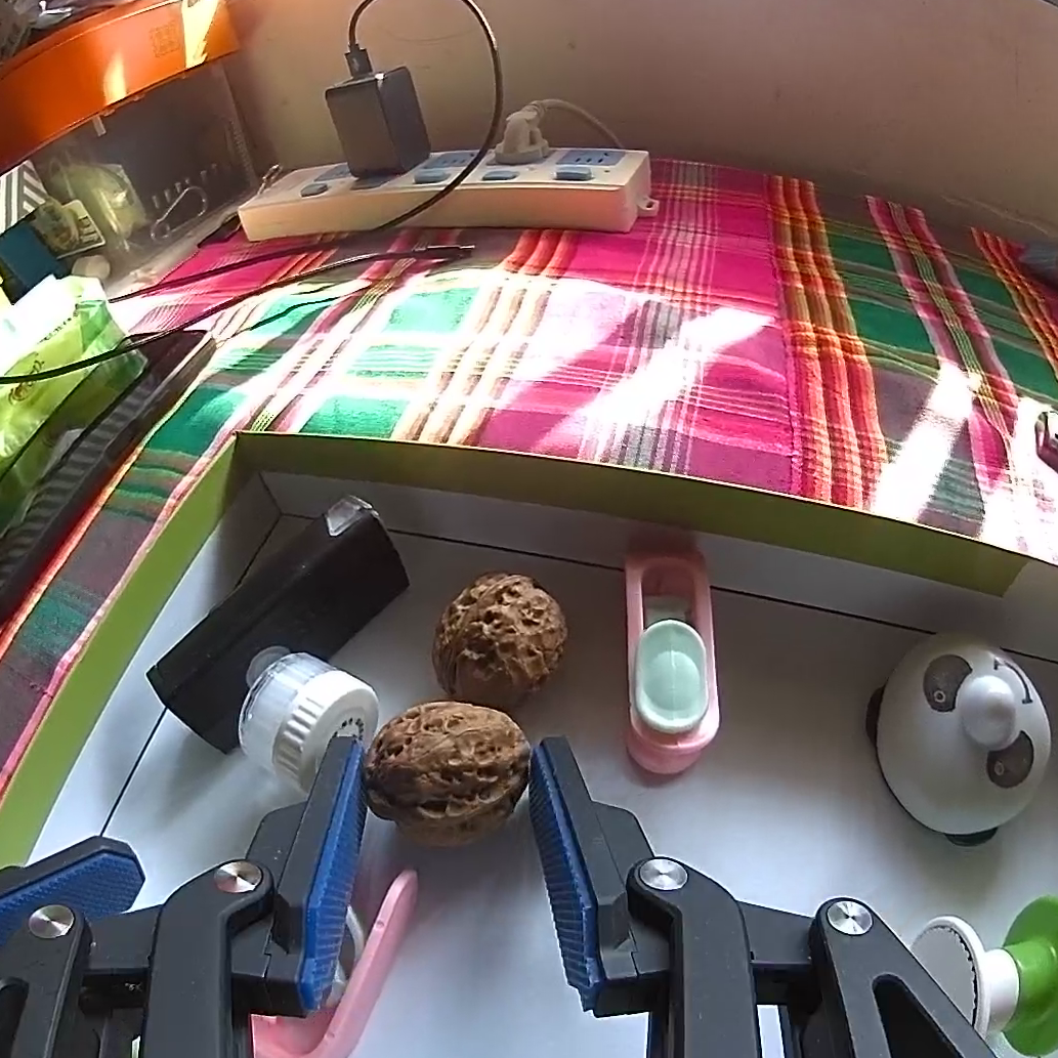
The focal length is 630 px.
depth order the pink clip at column 677, row 579 vs the power strip at column 580, row 185 - farther - The power strip.
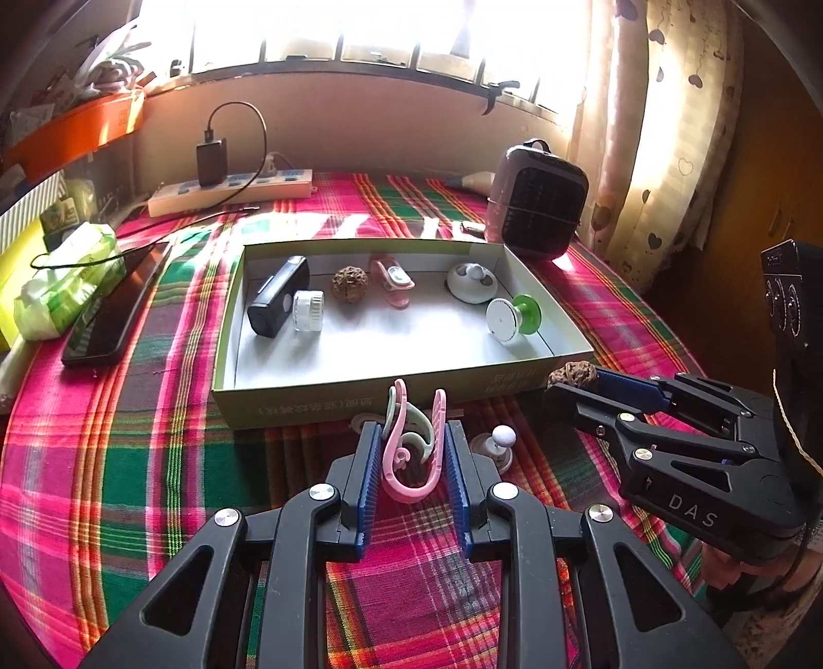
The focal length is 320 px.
depth order the power strip at column 289, row 184 vs the curved pink plastic clip at column 395, row 456 - farther - The power strip.
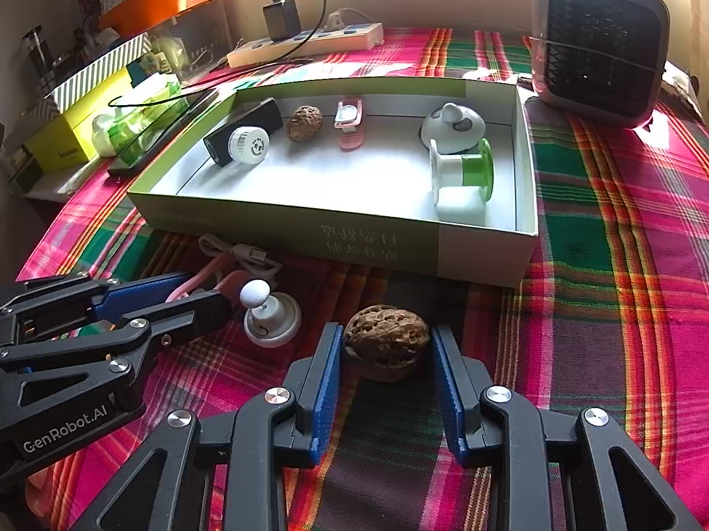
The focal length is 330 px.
depth order the pink clip at column 348, row 118 vs the wrinkled brown walnut at column 384, row 338 - farther - The pink clip.
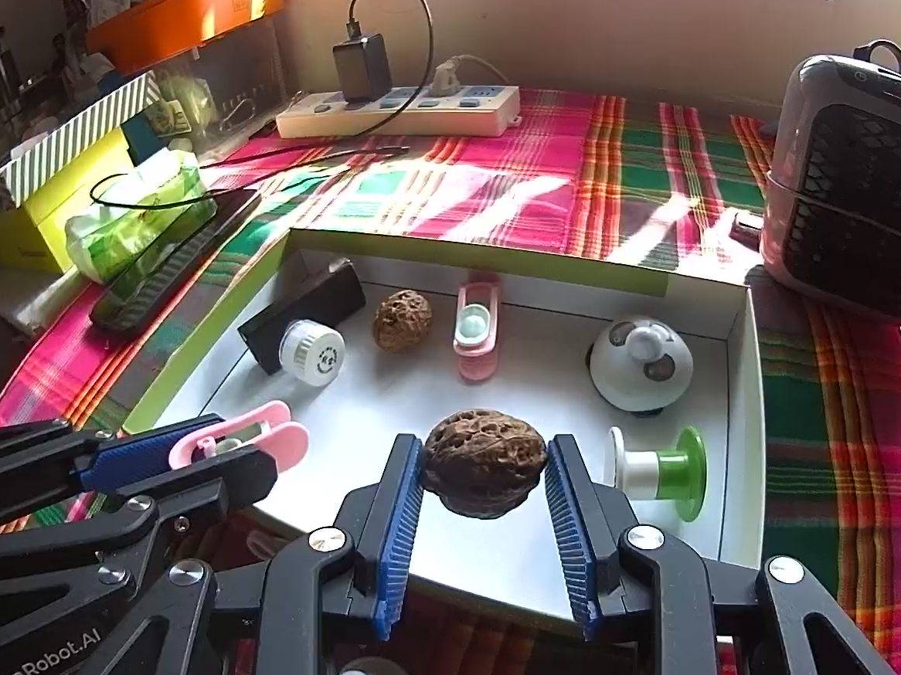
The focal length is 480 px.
depth order the wrinkled brown walnut at column 484, row 460 vs the pink clip at column 283, row 436 - farther - The pink clip.
